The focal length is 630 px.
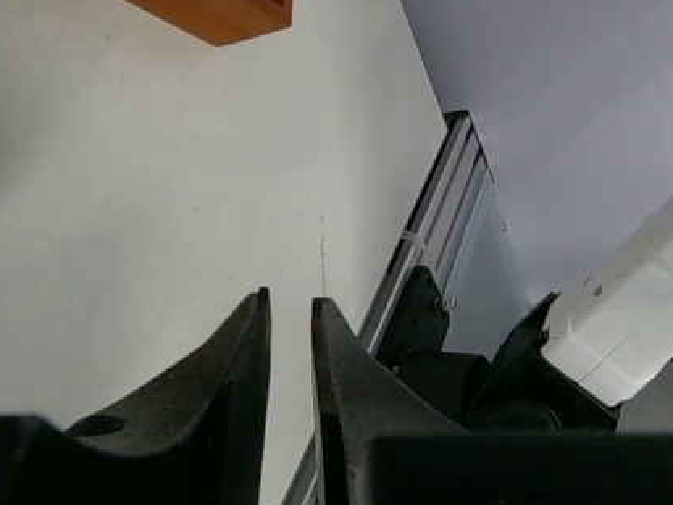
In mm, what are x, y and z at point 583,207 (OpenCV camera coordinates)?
(251, -46, 649)

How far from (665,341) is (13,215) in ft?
0.990

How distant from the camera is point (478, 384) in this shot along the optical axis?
409 millimetres

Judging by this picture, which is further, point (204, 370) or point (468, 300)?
point (468, 300)

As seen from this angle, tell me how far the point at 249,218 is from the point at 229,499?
263 millimetres

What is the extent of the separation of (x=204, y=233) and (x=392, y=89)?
0.793ft

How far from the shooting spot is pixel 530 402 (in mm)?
366

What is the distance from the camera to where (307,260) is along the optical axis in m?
0.388

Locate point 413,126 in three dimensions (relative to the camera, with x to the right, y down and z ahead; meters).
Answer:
(0.064, -0.104, 0.522)

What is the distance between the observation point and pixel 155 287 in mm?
286

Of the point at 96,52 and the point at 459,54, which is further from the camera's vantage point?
the point at 459,54

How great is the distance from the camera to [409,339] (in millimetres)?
476

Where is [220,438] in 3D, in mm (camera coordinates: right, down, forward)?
(-14, 23, 77)

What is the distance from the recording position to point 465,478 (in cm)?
3.2

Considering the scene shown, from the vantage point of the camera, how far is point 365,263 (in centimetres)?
44.8

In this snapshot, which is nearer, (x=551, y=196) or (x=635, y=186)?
(x=635, y=186)

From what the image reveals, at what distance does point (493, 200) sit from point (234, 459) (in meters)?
0.611

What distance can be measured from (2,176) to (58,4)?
0.076 metres

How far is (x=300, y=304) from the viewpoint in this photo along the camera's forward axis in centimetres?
38.1

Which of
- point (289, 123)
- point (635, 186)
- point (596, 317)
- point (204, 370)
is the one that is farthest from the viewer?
point (635, 186)

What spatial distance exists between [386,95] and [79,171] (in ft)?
0.931

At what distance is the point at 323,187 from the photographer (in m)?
0.406

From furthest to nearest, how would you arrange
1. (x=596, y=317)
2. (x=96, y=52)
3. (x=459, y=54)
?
(x=459, y=54)
(x=596, y=317)
(x=96, y=52)
